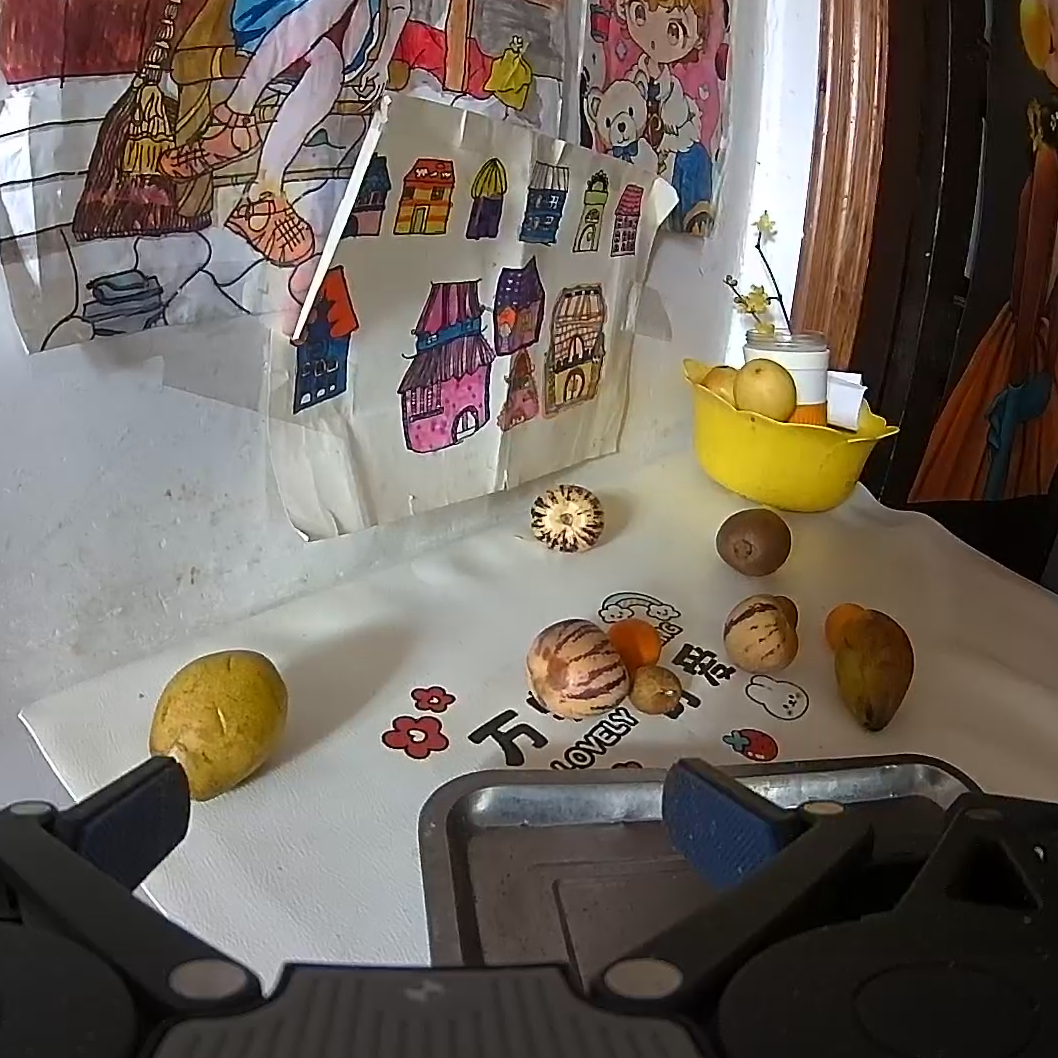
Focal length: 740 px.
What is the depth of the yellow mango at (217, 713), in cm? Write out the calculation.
Physical size ≈ 5.4 cm
Edge pixels: (178, 672), (264, 764)
Size in pixels = √((264 − 178)² + (764 − 672)²) = 126 px
Depth = focal length × physical size / size in pixels = 740 × 5.4 / 126 = 31.7 cm
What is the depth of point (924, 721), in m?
0.385
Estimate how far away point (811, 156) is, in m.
0.604
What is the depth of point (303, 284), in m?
0.370
